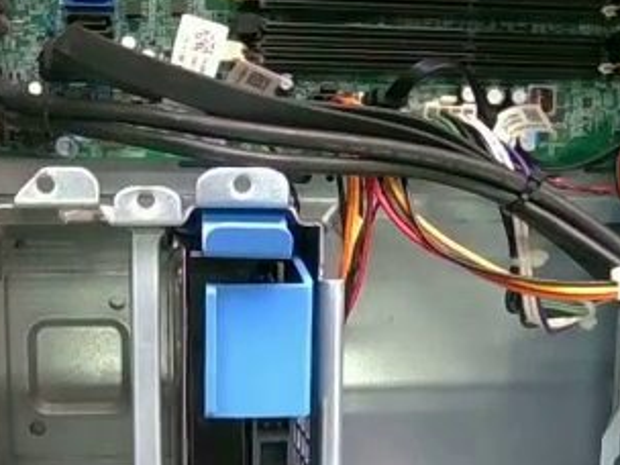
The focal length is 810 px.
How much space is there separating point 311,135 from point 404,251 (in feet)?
0.363

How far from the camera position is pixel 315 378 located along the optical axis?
0.167 meters

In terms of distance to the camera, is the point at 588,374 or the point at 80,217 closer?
the point at 80,217

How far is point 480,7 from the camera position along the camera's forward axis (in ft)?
0.997

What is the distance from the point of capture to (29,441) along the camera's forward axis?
0.293 m

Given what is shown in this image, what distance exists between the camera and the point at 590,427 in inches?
13.34

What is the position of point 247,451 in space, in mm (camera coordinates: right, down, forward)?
(-13, 44, 160)

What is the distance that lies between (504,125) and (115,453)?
0.188 metres

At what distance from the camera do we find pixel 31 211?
0.482ft

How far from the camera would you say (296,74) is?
292 millimetres

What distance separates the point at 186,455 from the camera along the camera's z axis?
15.6 centimetres

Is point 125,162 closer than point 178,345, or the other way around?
point 178,345

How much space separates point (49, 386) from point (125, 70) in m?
0.135

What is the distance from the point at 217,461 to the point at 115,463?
0.519 ft

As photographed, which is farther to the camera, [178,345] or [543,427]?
[543,427]

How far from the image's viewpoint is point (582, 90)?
0.317 m

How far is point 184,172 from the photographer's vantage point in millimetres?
296

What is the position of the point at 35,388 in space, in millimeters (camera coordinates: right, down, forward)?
(-104, 59, 294)

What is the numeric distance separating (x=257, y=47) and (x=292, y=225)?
5.45 inches

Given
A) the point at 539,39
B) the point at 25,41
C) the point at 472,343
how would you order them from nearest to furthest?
the point at 25,41, the point at 539,39, the point at 472,343

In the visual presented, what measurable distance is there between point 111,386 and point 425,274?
0.429 ft

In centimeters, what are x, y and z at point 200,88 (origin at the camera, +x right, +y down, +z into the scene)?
(-3.0, -3.8, 22.0)

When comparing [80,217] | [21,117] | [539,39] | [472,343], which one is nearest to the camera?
[80,217]
